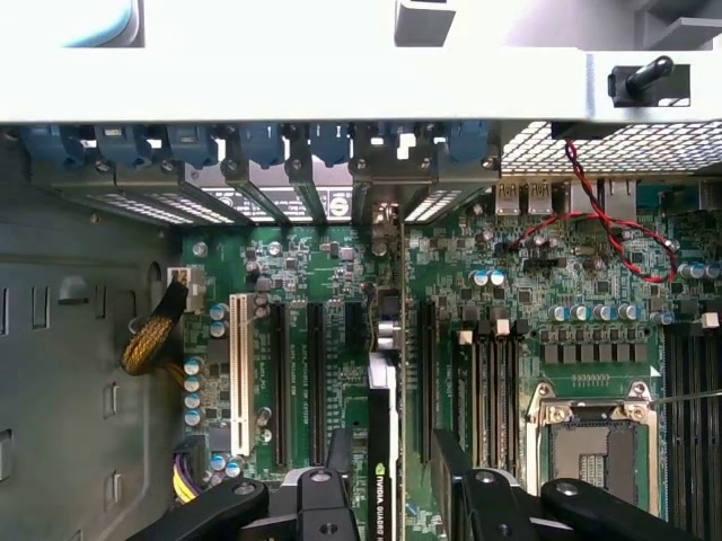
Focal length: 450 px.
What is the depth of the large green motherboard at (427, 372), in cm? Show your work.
Actual size ≈ 26.4 cm
Opposite edges: (202, 378), (664, 367)
Size in the image = √((664 - 202)² + (378 - 367)²) = 462 px
Depth = focal length · actual size / size in the image = 450 · 26.4 / 462 = 25.7 cm
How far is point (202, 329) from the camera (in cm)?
24.8
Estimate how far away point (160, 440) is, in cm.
23.3
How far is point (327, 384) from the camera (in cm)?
25.0
